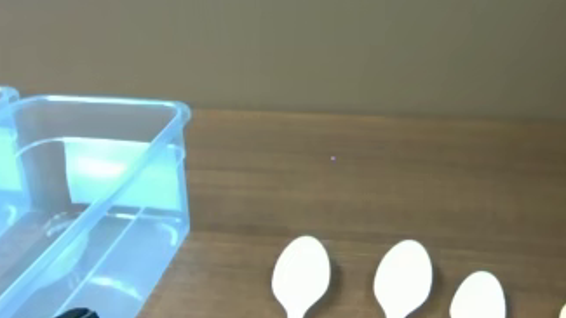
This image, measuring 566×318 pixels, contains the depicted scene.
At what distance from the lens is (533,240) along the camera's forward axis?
1.336ft

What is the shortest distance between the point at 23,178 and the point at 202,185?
5.30 inches

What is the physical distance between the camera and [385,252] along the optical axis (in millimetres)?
410

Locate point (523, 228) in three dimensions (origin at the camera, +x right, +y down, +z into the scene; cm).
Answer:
(18.8, 5.5, 42.1)

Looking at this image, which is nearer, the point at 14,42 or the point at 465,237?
the point at 465,237

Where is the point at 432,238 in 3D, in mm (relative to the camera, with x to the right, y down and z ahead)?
(114, 61, 420)

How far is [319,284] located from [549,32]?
37.3cm

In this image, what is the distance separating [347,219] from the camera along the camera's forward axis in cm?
45.2

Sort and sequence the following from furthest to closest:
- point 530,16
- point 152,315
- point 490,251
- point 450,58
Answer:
point 450,58 → point 530,16 → point 490,251 → point 152,315

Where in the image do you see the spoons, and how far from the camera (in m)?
(399, 292), 0.357 m

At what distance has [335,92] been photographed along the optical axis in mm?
631

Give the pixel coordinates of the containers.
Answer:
[89, 198]

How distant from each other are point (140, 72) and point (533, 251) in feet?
1.52

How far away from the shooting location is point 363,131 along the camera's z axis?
0.59m

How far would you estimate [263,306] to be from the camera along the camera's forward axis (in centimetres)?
37.3

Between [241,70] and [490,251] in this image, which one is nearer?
[490,251]

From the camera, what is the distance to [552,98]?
1.910 ft

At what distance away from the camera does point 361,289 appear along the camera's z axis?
1.242 feet

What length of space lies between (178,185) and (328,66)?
0.867 feet
